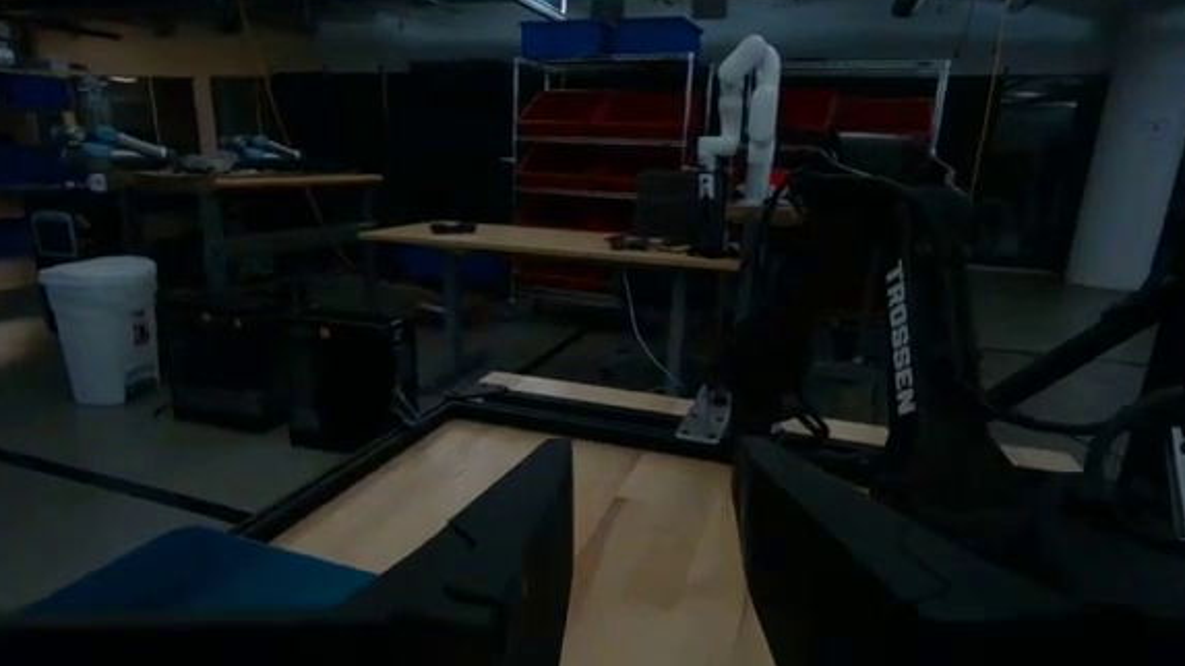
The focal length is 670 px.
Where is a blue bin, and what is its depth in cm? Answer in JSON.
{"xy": [654, 36], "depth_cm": 362.2}
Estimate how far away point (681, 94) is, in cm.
363.4
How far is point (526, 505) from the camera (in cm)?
8.0
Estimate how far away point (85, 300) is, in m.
2.786
